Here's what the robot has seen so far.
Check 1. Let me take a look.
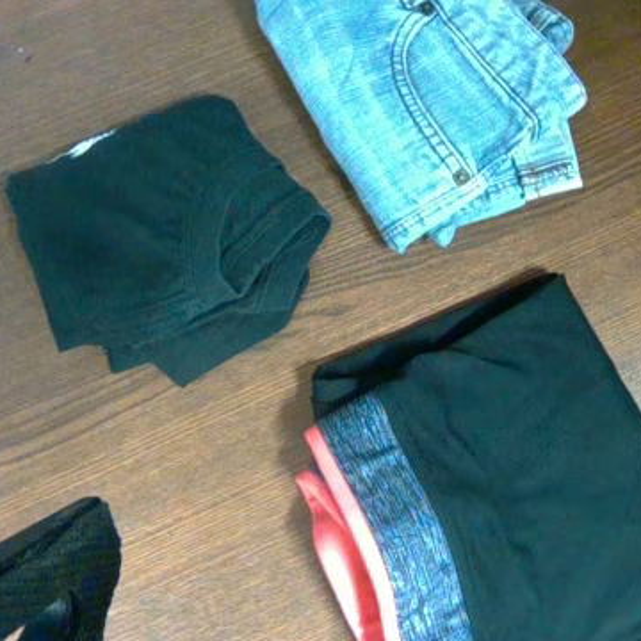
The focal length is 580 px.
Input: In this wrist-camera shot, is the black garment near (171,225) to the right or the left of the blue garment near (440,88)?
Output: left
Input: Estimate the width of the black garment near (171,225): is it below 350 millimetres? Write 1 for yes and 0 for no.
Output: 1
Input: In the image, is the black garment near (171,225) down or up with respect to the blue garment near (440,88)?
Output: down
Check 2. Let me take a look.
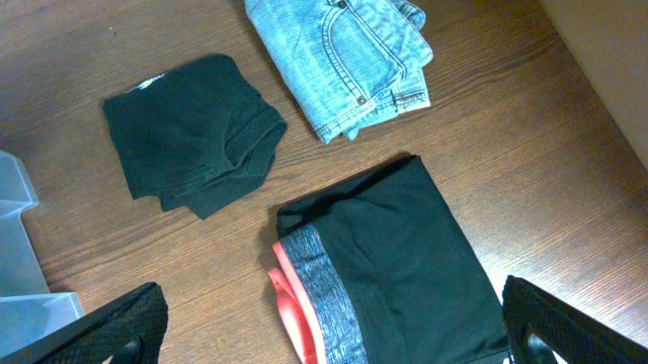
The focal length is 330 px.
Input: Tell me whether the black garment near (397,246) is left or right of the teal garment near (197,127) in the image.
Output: right
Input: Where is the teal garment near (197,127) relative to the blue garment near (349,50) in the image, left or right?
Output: left
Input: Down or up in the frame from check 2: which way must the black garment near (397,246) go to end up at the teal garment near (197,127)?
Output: up
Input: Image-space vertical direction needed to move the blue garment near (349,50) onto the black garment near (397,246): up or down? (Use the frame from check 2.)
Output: down
